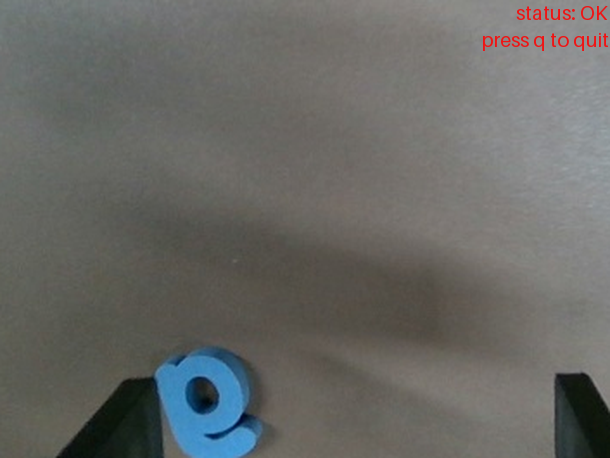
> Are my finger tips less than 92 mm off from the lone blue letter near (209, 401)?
yep
